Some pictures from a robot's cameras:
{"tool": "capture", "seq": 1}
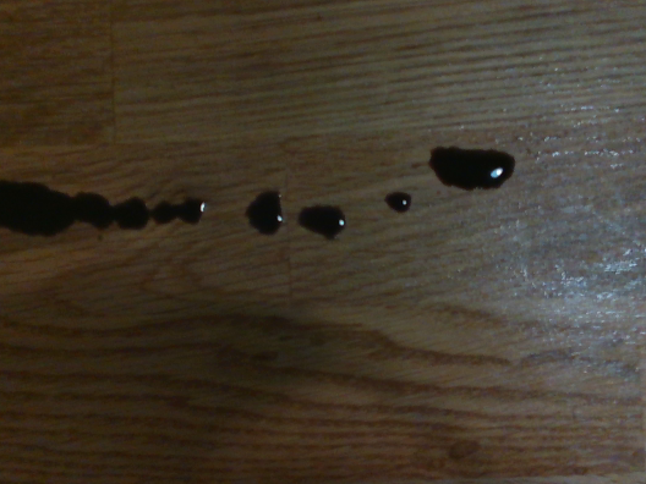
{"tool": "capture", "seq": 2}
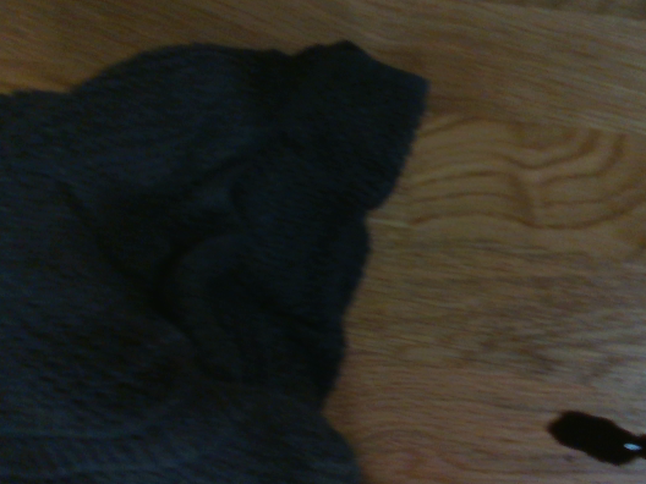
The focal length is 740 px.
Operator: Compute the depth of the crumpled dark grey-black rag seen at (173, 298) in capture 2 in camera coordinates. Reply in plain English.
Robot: It's roughly 11in from the lens.
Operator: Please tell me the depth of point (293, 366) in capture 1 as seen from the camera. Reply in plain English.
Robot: Estimated at 9in.
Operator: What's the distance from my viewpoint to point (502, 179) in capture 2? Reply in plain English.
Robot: 12in or so.
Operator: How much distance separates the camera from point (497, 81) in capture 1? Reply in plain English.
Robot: About 9in from the camera.
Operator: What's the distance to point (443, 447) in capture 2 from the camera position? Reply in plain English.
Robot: It's 11in away.
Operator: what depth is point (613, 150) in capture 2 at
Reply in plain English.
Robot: That's 12in.
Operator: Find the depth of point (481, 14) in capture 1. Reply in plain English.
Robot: I'd estimate 9in.
